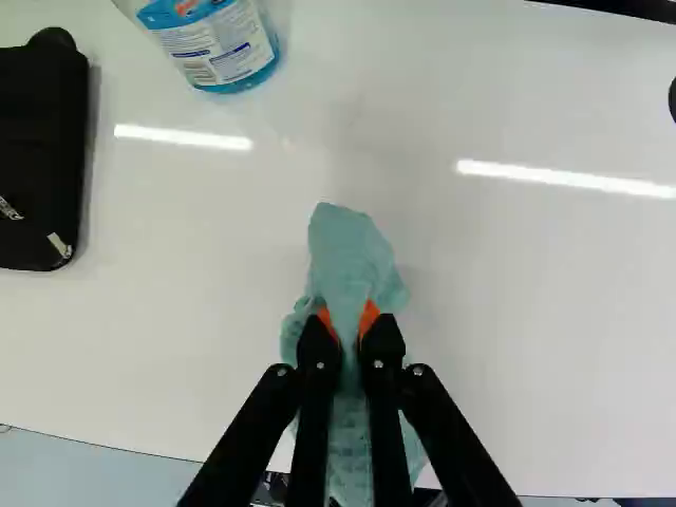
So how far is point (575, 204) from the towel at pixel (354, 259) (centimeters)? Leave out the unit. 30.9
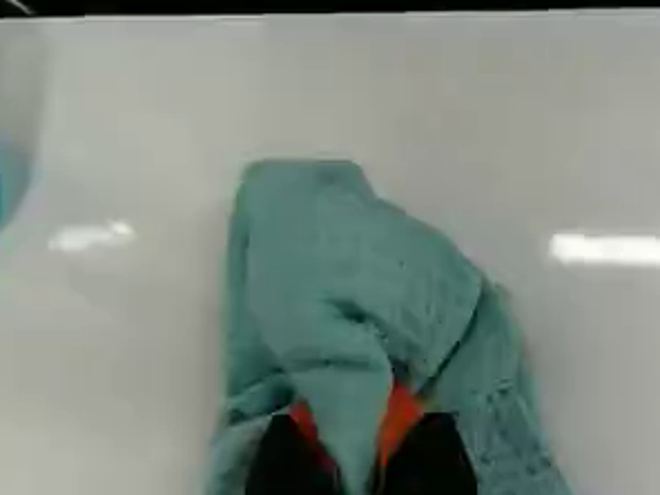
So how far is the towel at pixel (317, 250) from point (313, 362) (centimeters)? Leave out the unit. 3.4
